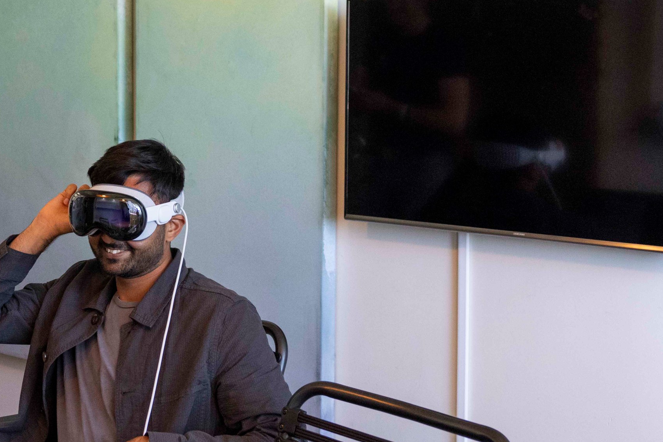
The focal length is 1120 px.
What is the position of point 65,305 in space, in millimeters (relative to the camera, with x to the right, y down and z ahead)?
(-567, 183, 2369)

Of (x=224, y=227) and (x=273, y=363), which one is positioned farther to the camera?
(x=224, y=227)

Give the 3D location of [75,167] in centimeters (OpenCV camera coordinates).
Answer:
(-71, -14, 305)

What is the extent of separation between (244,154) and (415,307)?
1.82 feet

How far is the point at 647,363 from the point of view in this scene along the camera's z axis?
8.06 ft

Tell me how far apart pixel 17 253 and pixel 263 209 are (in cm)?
65

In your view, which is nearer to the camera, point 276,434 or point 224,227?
point 276,434

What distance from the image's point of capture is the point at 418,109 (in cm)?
255

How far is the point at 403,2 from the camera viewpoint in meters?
2.53

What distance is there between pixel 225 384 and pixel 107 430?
0.28 metres

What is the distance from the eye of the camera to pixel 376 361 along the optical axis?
273 centimetres

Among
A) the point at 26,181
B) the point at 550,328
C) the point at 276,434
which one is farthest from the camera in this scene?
the point at 26,181

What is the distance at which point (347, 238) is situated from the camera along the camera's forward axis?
2.74 meters

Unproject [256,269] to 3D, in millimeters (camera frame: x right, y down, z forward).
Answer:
(-187, 120, 2796)

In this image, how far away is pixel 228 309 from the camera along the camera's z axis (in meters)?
2.26

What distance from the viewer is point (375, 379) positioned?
2736 mm

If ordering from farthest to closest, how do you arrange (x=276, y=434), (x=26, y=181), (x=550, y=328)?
1. (x=26, y=181)
2. (x=550, y=328)
3. (x=276, y=434)

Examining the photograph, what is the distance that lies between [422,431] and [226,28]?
106 cm

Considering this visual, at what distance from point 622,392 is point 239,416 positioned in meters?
0.83

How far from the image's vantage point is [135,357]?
2258mm

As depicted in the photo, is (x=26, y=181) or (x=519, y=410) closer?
(x=519, y=410)

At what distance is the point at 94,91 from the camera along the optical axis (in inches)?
118

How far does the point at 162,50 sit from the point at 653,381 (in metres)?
1.39
